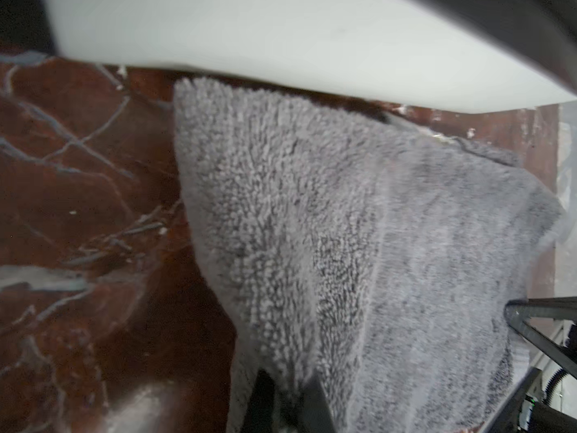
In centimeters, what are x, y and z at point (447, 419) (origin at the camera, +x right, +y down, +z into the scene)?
(11.3, 13.5, 19.9)

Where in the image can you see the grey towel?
[344,240]

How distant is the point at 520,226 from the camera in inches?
9.64

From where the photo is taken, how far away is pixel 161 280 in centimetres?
10.9

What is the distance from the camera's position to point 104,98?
0.095 m

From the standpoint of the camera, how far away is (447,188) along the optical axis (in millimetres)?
170

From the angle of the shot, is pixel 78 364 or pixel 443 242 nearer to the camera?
pixel 78 364

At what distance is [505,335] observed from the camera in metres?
0.248

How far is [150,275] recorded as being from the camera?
10.7 centimetres

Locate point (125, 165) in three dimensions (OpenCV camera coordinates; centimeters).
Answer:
(-5.9, -1.7, 10.0)

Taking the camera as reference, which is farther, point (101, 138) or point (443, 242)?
point (443, 242)

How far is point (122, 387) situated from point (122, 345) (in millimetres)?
15

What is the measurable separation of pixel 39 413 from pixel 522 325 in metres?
0.326

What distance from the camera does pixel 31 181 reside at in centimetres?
8.6

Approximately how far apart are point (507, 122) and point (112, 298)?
0.441m

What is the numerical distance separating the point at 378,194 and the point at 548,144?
1.786 feet

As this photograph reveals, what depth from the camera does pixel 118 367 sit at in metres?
0.103

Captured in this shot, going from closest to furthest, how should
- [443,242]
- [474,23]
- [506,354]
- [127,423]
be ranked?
[474,23]
[127,423]
[443,242]
[506,354]
